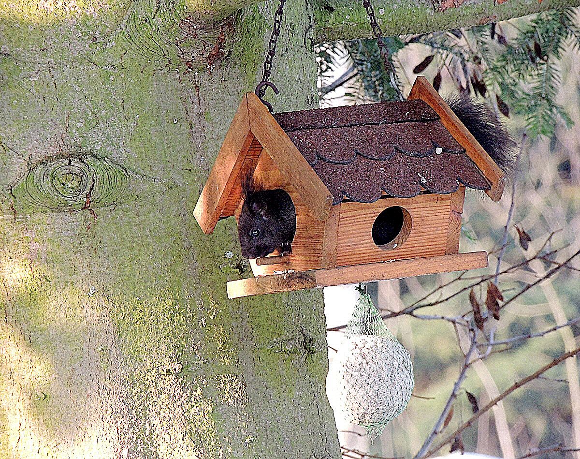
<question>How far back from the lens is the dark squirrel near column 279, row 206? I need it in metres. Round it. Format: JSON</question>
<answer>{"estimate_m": 0.80}</answer>
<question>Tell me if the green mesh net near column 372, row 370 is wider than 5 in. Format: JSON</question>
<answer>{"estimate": false}</answer>
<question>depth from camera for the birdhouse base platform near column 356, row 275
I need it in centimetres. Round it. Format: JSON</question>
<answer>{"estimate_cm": 75}</answer>
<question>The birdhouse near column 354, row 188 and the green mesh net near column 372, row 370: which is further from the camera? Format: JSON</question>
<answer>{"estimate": "green mesh net"}</answer>
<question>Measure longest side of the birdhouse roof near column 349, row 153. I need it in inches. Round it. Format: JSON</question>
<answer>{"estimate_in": 9}</answer>
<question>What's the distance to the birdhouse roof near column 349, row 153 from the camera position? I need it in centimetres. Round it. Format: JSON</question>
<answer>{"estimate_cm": 76}</answer>
